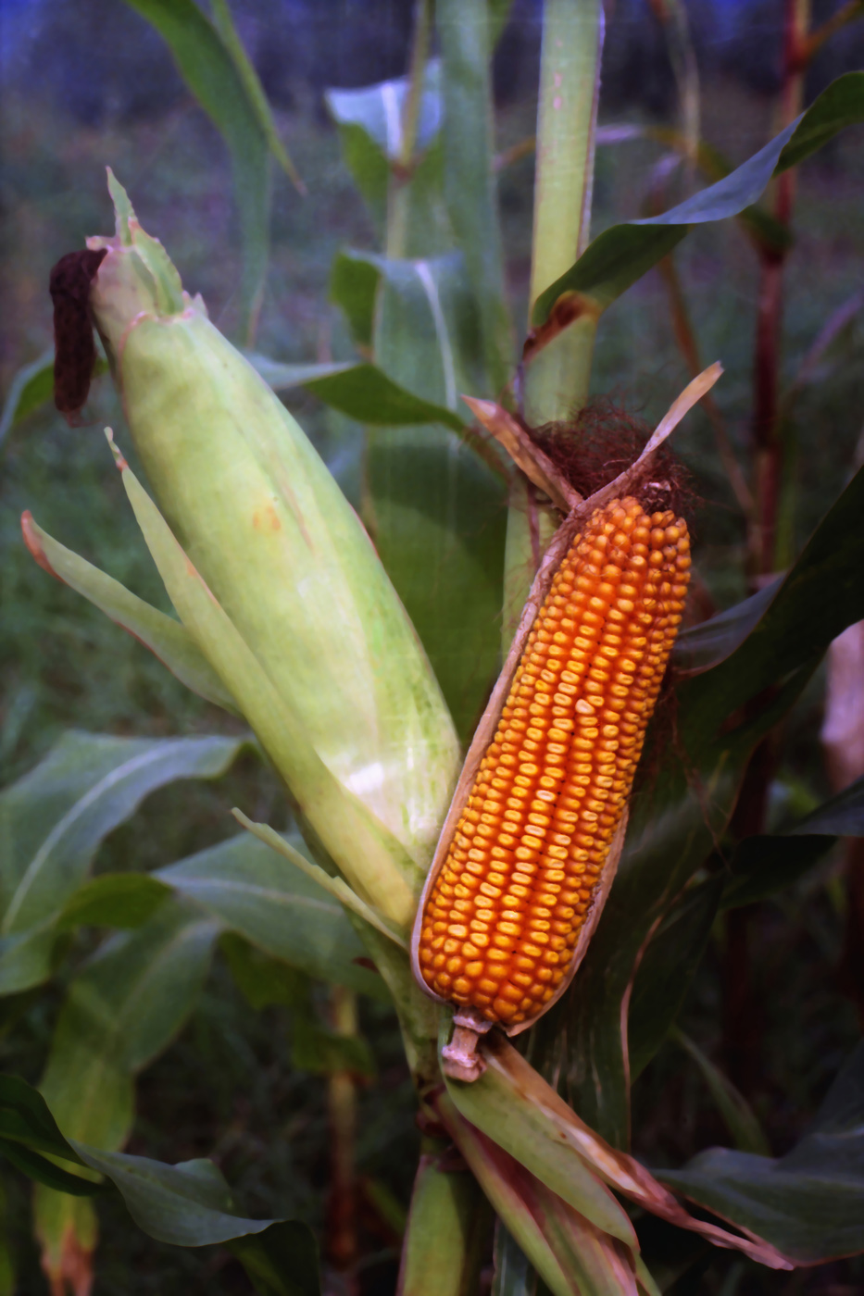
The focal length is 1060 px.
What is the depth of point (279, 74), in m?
0.469
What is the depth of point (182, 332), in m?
0.377
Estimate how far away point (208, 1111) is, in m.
0.779
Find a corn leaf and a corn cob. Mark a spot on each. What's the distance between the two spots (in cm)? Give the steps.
Corn leaf: at (437, 482), depth ~ 45.4 cm
Corn cob: at (558, 768), depth ~ 35.4 cm
Gap in the image plane ~ 11.8 cm
Depth gap = 45.4 - 35.4 = 10.0 cm
Total distance = sqrt(gap in the image plane**2 + depth gap**2) = sqrt(11.8**2 + 10.0**2) = 15.5 cm
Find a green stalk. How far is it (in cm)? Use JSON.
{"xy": [343, 1149], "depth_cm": 70.4}
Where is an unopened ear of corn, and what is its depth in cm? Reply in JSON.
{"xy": [275, 540], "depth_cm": 37.5}
